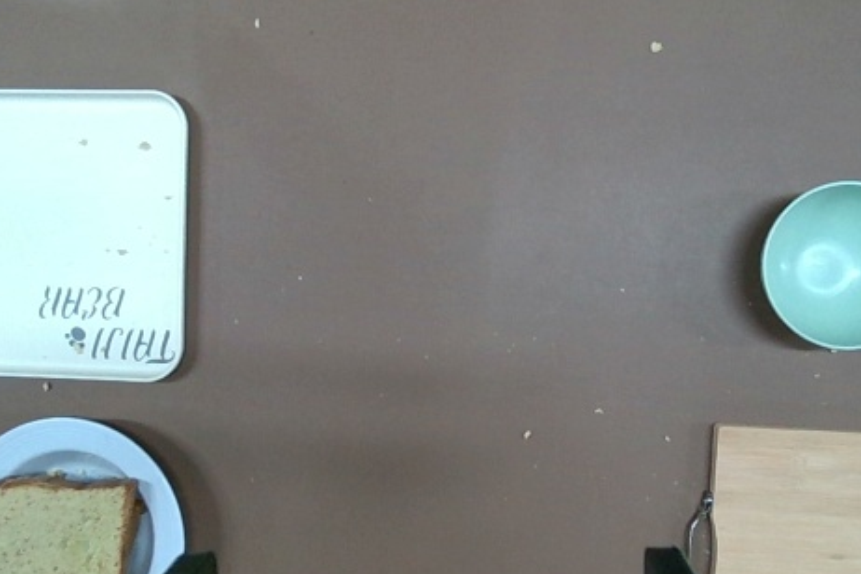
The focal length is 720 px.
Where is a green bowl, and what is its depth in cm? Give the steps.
Position in the image: (848, 265)
Opposite edges: (847, 181), (847, 349)
Apparent span = 349 - 181 = 168 px
Real span ~ 13.5 cm
Distance = focal length * real span / apparent span = 720 * 13.5 / 168 = 57.9 cm
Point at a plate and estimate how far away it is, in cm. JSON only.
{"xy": [142, 481], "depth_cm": 63.9}
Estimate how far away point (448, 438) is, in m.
0.647
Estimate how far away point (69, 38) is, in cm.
66.9
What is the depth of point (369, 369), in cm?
65.2
